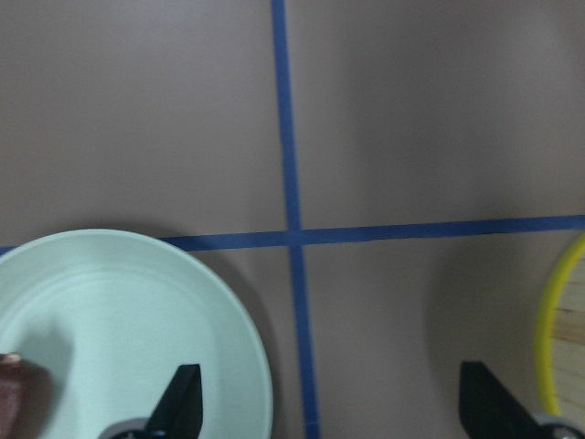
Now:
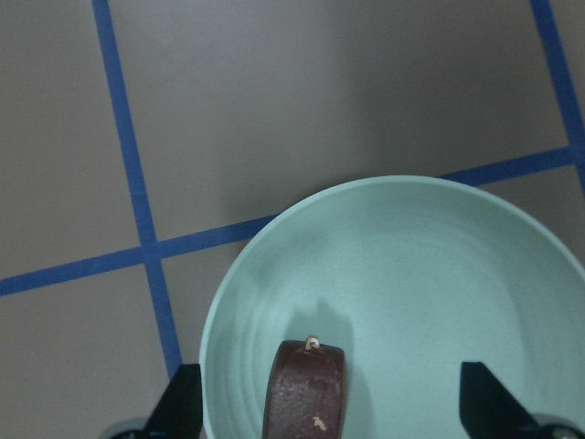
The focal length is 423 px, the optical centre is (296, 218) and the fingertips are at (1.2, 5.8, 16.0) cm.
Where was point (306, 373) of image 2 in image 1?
out of view
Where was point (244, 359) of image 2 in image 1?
out of view
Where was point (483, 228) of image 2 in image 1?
[197, 285]
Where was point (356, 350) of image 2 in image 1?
[76, 372]
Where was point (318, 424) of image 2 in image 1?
out of view
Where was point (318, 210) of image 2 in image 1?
[59, 248]
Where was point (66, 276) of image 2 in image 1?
out of view
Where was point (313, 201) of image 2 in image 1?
[50, 240]
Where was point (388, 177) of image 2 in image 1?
[118, 232]
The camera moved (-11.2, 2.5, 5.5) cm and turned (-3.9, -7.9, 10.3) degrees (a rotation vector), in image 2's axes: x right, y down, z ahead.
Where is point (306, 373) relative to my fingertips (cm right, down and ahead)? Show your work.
Same point in image 1: out of view, so can't triangulate
Estimated depth ≈ 18.9 cm
Right of the camera = (x - centre x) × depth / focal length = (306 - 296) × 18.9 / 423 = 0.4 cm
Down from the camera = (y - centre y) × depth / focal length = (373 - 218) × 18.9 / 423 = 6.9 cm
From the fingertips = (right, down, depth) - fingertips = (0.4, 6.9, 18.9) - (1.2, 5.8, 16.0) = (-0.8, 1.1, 2.9) cm
Would closing now pinch that exact spot? no
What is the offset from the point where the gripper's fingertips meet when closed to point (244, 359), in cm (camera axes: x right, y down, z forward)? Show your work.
Same point in image 1: out of view, so can't triangulate
Estimated depth ≈ 22.3 cm
Right of the camera = (x - centre x) × depth / focal length = (244 - 296) × 22.3 / 423 = -2.7 cm
Down from the camera = (y - centre y) × depth / focal length = (359 - 218) × 22.3 / 423 = 7.4 cm
From the fingertips = (right, down, depth) - fingertips = (-2.7, 7.4, 22.3) - (1.2, 5.8, 16.0) = (-3.9, 1.6, 6.3) cm
Would closing now pinch that exact spot? no
